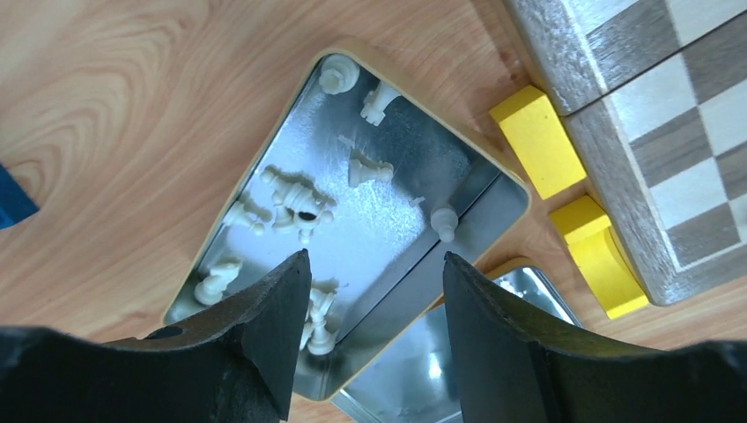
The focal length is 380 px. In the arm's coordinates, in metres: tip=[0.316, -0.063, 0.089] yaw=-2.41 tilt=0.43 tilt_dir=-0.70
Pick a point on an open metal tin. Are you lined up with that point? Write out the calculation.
Open metal tin: at (400, 221)
Spot straight below the gripper: (385, 183)
Error right in the image: about 0.009 m
Error up in the image: about -0.026 m
Image right, in the arm's axes = (cos(yaw), sin(yaw)) = (cos(-2.41), sin(-2.41)) = (-0.744, -0.668)
Image up, in the arm's axes = (-sin(yaw), cos(yaw)) = (0.668, -0.744)
Move = error right * image right + error up * image up = 0.009 * (-0.744, -0.668) + (-0.026) * (0.668, -0.744) = (-0.024, 0.013) m
Goal = tip + move = (0.316, -0.063) + (-0.024, 0.013) = (0.292, -0.050) m
Distance to move = sqrt((-0.024)^2 + 0.013^2) = 0.027 m
Lined up (within 0.02 m)? 0.027 >= 0.02, so no
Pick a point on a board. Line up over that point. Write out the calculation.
Board: at (670, 115)
Spot straight below the gripper: (385, 183)
Error right in the image: about 0.131 m
Error up in the image: about 0.048 m
Image right, in the arm's axes = (cos(yaw), sin(yaw)) = (cos(-2.41), sin(-2.41)) = (-0.744, -0.668)
Image up, in the arm's axes = (-sin(yaw), cos(yaw)) = (0.668, -0.744)
Move = error right * image right + error up * image up = 0.131 * (-0.744, -0.668) + 0.048 * (0.668, -0.744) = (-0.065, -0.123) m
Goal = tip + move = (0.316, -0.063) + (-0.065, -0.123) = (0.251, -0.186) m
Distance to move = sqrt((-0.065)^2 + (-0.123)^2) = 0.139 m
Lined up before the move (within 0.02 m)? 0.139 >= 0.02, so no
